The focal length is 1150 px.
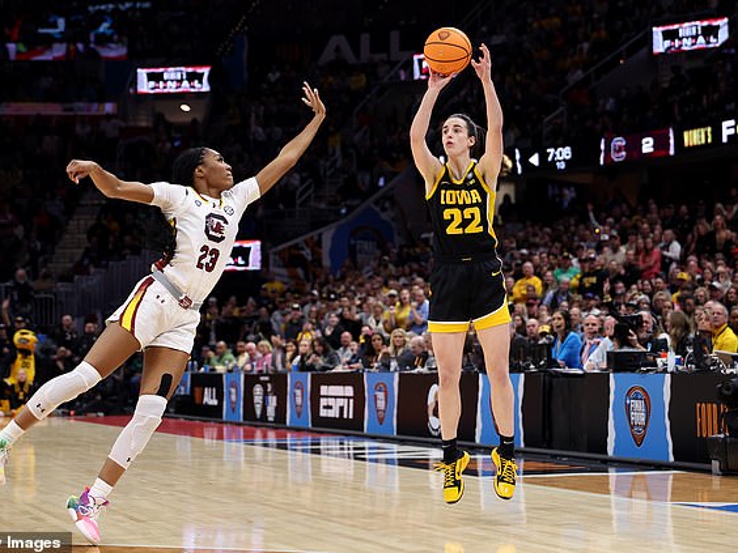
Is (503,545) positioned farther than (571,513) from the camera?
No

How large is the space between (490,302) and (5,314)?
20.8m

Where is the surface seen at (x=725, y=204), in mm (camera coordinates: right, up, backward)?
(7492, 1512, -24190)

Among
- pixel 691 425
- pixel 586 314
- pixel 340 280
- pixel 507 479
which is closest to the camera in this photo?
pixel 507 479

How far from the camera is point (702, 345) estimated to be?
1177cm

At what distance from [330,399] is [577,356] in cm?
487

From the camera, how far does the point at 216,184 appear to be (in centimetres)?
709

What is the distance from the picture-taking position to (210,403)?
860 inches

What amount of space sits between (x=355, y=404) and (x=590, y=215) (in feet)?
27.6

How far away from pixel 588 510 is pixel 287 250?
76.8 feet

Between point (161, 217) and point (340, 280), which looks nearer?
point (161, 217)

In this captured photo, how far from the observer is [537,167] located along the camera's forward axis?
25.5 m

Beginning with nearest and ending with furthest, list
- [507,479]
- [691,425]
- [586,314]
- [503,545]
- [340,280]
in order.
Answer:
[503,545], [507,479], [691,425], [586,314], [340,280]

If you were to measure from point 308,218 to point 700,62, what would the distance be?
440 inches

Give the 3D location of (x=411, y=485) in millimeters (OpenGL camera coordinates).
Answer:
(356, -1755, -9615)

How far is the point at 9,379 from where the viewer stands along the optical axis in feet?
74.7

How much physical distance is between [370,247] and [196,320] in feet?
78.4

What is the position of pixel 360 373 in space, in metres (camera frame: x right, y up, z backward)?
(-0.12, -1.40, -16.53)

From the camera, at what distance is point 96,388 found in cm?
2390

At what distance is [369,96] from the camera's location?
1376 inches

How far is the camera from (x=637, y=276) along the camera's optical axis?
18.2m

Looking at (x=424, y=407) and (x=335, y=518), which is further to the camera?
(x=424, y=407)

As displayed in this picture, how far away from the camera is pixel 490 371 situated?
24.8 ft
